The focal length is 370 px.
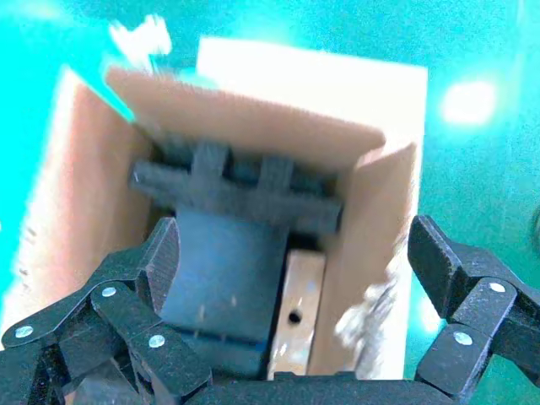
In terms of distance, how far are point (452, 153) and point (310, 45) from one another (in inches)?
9.20

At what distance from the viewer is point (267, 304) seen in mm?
477

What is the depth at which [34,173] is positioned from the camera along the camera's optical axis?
1.495ft

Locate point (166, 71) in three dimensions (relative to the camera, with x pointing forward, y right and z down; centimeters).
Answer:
(46.2, -13.0, -16.4)

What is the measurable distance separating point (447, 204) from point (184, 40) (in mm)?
402

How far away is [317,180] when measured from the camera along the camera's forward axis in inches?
17.90

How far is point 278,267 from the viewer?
18.84 inches

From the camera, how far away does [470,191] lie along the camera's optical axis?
489 millimetres

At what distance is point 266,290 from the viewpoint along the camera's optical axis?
0.477 metres

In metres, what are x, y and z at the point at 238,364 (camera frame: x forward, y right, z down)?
(0.473, -0.041, 0.210)

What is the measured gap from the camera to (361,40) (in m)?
0.476

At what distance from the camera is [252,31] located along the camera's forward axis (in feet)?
1.538

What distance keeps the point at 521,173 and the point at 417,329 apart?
0.829ft

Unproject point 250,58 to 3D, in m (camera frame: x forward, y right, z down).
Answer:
(0.465, -0.025, -0.181)

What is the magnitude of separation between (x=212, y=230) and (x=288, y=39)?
0.264m

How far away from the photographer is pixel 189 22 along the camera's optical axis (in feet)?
1.520

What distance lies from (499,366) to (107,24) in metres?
0.687

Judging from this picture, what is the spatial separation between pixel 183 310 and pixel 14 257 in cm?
22.0
